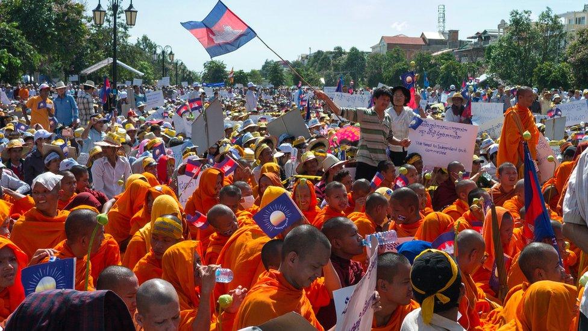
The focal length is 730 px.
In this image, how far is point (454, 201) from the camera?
26.5ft

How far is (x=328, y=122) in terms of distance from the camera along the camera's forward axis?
68.2 ft

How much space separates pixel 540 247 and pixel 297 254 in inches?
66.1

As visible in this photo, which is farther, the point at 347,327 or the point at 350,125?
the point at 350,125

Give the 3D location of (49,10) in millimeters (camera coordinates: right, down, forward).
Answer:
(-11795, -7476, 35125)

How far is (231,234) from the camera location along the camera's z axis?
18.4ft

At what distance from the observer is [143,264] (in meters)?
4.91

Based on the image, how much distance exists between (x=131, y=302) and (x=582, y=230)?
94.6 inches

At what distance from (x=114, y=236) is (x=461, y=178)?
3.98m

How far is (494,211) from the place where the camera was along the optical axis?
16.9ft

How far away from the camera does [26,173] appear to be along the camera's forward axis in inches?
389

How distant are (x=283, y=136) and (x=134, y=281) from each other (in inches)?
312

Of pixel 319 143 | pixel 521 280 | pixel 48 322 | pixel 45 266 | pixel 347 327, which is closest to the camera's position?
pixel 48 322

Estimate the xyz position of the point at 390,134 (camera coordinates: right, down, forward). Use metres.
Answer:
(1.14, -0.37, 8.66)

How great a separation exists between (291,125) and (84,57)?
117 feet

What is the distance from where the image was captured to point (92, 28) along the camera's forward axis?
46.7 m

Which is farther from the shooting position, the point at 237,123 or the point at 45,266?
the point at 237,123

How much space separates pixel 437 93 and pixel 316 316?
2865 cm

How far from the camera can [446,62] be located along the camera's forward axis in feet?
213

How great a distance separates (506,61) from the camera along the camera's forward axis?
165 ft

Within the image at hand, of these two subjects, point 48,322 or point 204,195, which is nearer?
point 48,322

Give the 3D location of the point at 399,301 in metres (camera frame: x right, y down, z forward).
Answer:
(0.58, 0.75, 3.99)

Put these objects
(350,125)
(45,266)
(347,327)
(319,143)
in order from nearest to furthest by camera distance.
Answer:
(347,327)
(45,266)
(319,143)
(350,125)
